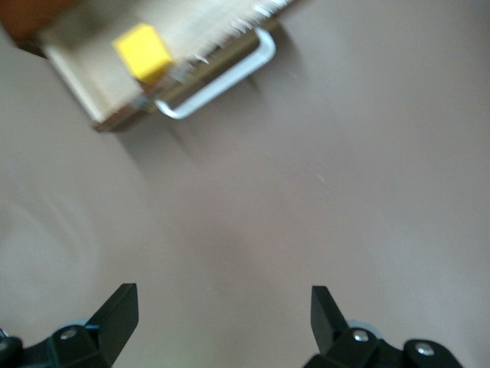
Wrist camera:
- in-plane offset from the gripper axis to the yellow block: left: 11.7 centimetres; up: 20.3 centimetres
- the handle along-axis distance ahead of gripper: 22.7 centimetres
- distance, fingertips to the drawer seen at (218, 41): 29.1 centimetres
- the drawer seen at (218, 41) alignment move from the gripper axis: left: 2.0 centimetres; up: 20.5 centimetres
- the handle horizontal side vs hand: right
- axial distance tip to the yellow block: 22.2 centimetres
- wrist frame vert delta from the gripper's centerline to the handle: up: 19.8 centimetres
